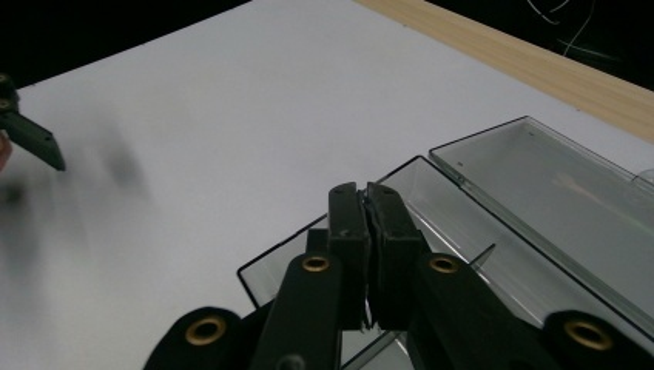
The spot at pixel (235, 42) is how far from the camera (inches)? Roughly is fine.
16 in.
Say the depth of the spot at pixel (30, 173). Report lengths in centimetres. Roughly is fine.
30 cm.
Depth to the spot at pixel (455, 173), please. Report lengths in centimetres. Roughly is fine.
19 cm.
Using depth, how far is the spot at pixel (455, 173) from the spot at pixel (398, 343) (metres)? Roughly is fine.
0.10 m.
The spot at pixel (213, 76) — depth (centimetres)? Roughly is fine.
36 cm.
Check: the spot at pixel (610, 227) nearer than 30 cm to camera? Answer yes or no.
Yes.
